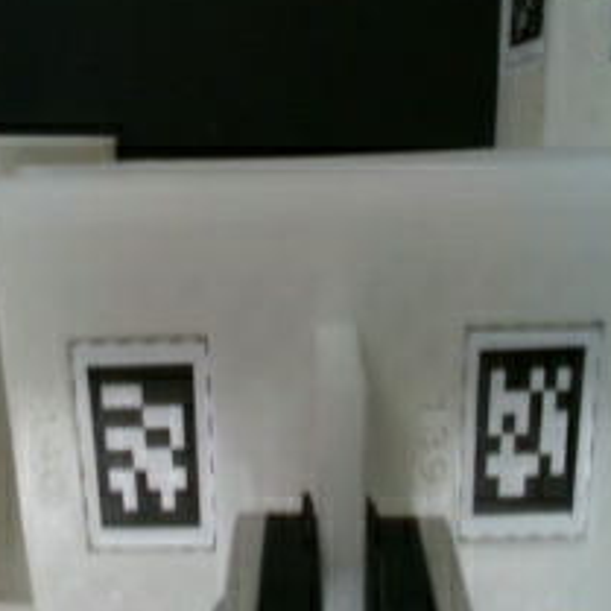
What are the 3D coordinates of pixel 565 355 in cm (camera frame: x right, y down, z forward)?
(4.5, 0.5, 7.9)

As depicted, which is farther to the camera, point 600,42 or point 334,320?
point 600,42

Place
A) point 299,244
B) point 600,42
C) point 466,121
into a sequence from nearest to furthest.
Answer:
point 299,244, point 600,42, point 466,121

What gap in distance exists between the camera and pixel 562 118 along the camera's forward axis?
0.11 meters

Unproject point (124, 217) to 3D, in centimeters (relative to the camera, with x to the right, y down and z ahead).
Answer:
(-3.0, -0.8, 7.7)

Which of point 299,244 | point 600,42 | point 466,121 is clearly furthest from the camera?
point 466,121

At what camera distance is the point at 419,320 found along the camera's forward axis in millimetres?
79

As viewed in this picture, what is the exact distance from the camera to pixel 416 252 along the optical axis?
3.03 inches

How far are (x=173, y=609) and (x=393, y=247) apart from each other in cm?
5.6

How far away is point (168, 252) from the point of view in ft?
0.26

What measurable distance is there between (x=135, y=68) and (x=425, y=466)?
10.6cm

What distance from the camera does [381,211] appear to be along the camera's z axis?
0.250ft

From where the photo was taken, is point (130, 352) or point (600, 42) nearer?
point (130, 352)

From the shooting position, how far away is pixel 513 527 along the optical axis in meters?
0.08

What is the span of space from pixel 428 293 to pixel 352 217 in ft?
0.05

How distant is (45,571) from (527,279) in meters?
0.09

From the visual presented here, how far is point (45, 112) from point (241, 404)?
0.316ft

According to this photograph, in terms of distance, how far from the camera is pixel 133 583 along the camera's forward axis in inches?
3.45

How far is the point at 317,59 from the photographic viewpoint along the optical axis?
0.453 feet

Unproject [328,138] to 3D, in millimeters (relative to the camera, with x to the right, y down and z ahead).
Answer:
(7, -29, 141)

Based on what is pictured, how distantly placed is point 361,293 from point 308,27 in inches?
2.94

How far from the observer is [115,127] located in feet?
0.46

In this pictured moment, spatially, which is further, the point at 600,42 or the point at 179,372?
the point at 600,42
